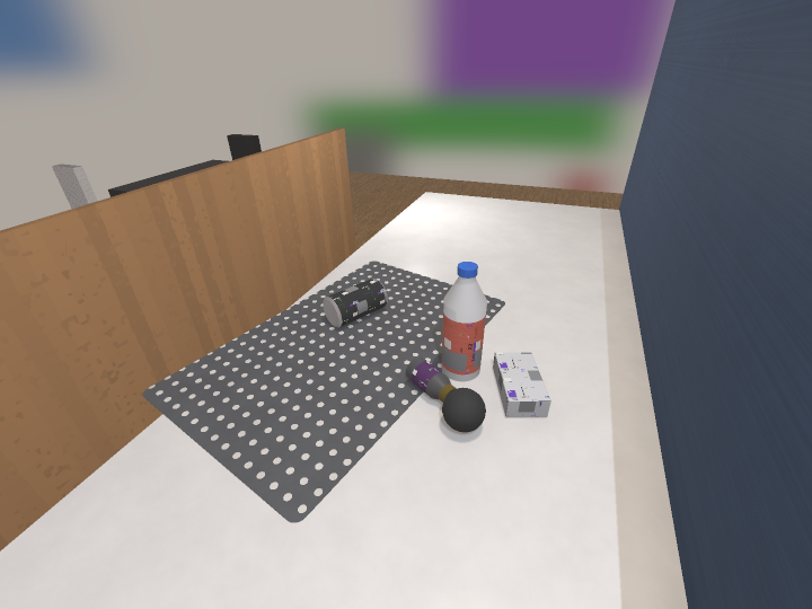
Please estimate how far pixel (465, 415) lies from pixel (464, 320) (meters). 0.140 m
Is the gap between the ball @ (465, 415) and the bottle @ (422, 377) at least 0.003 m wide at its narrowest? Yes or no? yes
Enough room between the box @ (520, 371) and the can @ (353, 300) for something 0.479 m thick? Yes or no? no
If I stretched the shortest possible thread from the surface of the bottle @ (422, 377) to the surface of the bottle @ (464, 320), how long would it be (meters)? 0.021 m
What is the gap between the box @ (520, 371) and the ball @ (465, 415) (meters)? 0.036 m
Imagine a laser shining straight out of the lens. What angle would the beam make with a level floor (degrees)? 32°
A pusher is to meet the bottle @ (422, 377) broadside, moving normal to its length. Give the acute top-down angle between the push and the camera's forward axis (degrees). 52°
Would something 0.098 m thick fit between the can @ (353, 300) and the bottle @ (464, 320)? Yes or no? yes
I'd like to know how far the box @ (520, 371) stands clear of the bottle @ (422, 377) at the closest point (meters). 0.069 m
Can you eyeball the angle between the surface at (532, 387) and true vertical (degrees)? 90°
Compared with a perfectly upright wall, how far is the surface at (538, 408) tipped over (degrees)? 0°
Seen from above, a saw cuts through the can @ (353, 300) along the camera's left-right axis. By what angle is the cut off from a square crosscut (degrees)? 50°
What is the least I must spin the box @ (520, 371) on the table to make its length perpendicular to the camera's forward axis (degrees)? 89°
